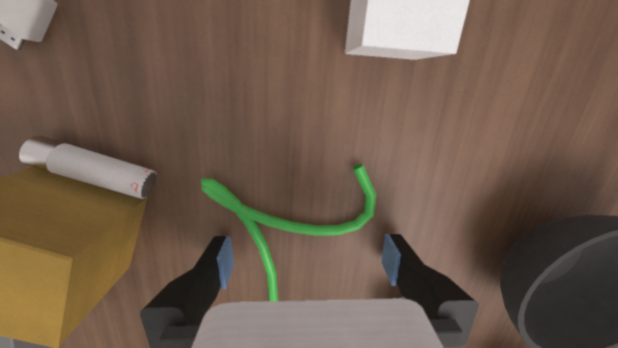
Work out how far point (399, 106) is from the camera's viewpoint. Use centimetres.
12.1
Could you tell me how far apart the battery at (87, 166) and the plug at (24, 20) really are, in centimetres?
5.8
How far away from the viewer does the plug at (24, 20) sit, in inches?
3.8
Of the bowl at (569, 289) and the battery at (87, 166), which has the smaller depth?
battery
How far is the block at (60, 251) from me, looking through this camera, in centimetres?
8.8
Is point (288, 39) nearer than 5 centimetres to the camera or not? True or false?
False
